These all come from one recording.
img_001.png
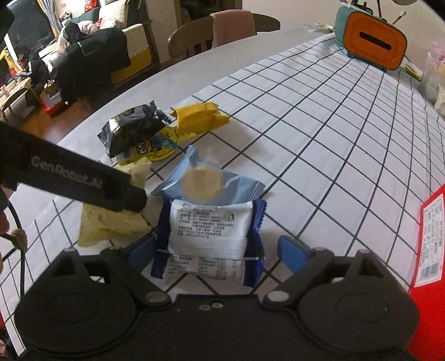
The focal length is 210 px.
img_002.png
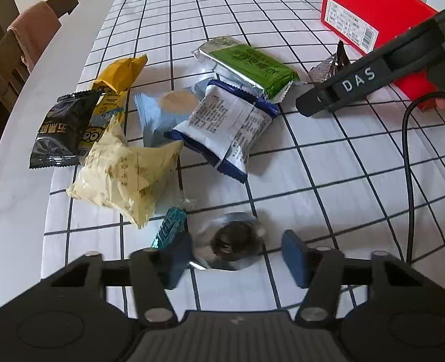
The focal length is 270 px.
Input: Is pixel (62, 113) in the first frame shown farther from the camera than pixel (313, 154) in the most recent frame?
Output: yes
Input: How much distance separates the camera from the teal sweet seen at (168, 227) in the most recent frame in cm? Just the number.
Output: 16.8
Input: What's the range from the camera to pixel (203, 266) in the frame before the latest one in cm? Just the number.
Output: 13.9
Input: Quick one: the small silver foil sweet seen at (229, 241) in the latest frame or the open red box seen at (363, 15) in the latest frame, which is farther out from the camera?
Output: open red box
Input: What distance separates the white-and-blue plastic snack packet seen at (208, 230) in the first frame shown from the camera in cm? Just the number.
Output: 14.3
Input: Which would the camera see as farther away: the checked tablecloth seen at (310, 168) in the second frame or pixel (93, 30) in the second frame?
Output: pixel (93, 30) in the second frame
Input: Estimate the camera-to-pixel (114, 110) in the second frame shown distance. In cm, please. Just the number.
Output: 23.2
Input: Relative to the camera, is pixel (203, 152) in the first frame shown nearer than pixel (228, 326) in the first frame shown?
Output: no
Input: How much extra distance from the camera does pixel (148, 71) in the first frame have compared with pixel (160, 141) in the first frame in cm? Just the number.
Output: 139.9
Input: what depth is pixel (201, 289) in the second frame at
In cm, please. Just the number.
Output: 15.7
